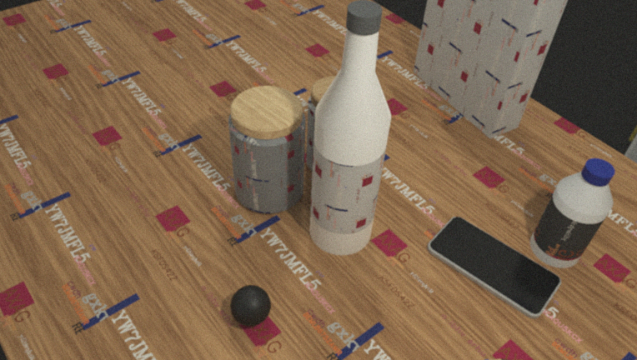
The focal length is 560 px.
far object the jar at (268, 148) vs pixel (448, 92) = Pixel (448, 92)
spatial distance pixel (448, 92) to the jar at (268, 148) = 38 cm
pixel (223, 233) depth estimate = 68 cm
